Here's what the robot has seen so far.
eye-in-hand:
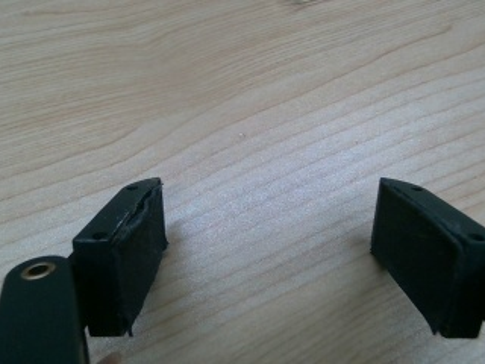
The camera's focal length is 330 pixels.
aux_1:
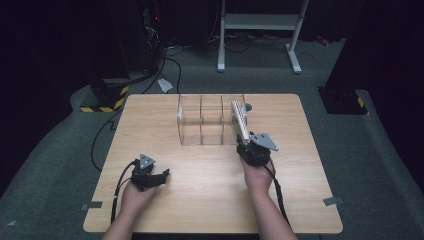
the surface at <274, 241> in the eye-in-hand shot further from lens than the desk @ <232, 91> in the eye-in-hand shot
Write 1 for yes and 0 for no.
0

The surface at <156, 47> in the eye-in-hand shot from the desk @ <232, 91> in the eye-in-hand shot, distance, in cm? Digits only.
4.6

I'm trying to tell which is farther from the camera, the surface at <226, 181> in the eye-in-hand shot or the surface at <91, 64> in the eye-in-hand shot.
surface at <91, 64> in the eye-in-hand shot

